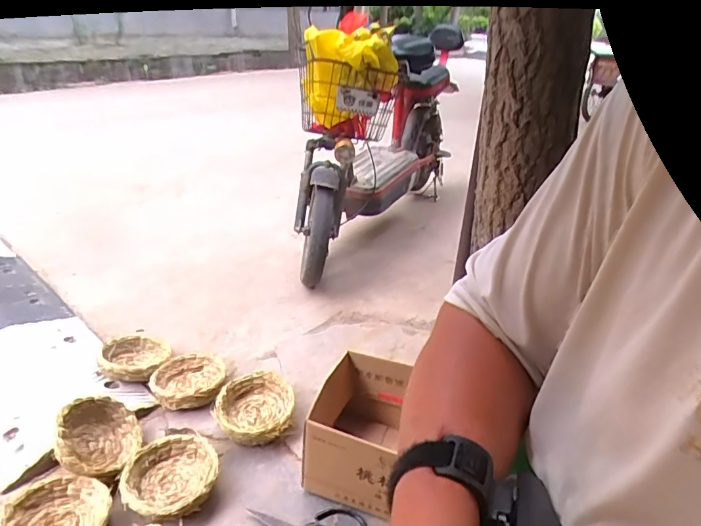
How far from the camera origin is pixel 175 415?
1.157 m

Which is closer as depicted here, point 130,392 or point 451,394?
point 451,394

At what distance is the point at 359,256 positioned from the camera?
6.545 feet

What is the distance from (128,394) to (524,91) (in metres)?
1.100

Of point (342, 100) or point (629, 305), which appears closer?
point (629, 305)

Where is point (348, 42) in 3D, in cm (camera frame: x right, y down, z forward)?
(-0.5, -59.0, 132.3)

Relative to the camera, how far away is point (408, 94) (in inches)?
86.34

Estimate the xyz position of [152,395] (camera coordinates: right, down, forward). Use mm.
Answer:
(-488, 326, 1220)

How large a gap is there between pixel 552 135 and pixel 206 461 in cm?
90.9

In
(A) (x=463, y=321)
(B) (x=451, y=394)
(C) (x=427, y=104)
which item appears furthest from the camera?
(C) (x=427, y=104)

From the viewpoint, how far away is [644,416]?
0.250 meters

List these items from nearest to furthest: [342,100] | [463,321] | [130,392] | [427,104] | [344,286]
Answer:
[463,321]
[130,392]
[342,100]
[344,286]
[427,104]

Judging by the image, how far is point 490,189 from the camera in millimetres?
945

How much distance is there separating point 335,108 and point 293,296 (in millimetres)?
656

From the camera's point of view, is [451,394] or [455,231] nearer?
[451,394]

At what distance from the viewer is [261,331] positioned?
61.20 inches

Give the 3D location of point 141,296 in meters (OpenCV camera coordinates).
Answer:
(-0.701, 0.113, 1.660)

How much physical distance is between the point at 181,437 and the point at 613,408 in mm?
970

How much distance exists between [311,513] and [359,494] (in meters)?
0.104

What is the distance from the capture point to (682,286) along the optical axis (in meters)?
0.244

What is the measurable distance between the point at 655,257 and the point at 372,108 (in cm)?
124.0

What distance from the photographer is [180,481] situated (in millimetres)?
1002

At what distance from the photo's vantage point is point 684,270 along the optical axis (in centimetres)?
24.6
